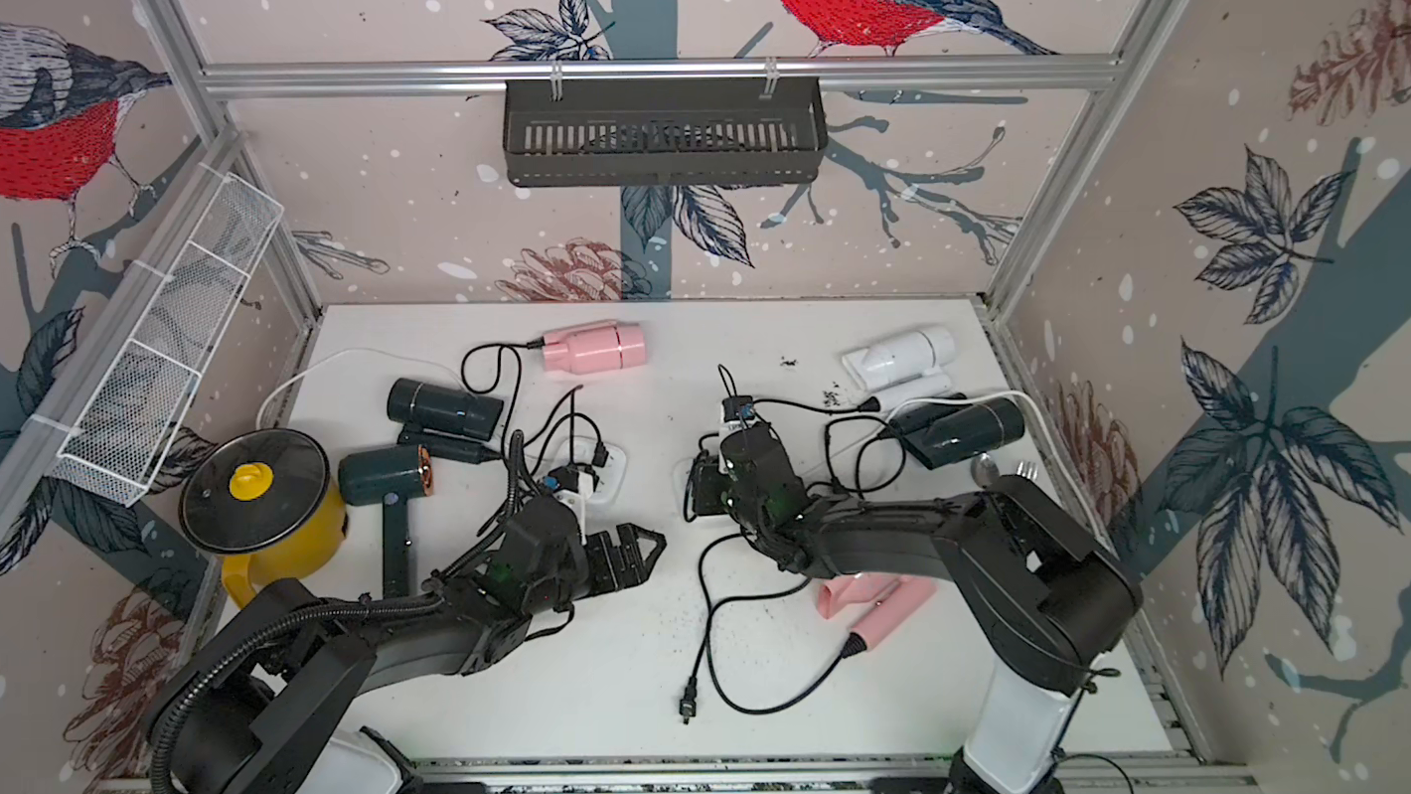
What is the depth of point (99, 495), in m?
0.70
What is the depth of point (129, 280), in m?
0.77
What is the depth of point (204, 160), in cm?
91.4
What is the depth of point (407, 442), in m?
1.03
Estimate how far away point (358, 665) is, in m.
0.45
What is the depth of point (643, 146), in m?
1.07
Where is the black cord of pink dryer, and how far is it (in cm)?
(533, 345), 114.4 cm
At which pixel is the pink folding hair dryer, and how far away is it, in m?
(596, 346), 1.098 m
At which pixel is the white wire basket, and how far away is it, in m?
(118, 443), 0.734 m
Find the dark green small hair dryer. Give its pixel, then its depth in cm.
(454, 426), 103.6 cm
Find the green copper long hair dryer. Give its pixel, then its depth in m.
(391, 476), 0.944 m
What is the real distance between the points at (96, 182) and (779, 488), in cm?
80.9
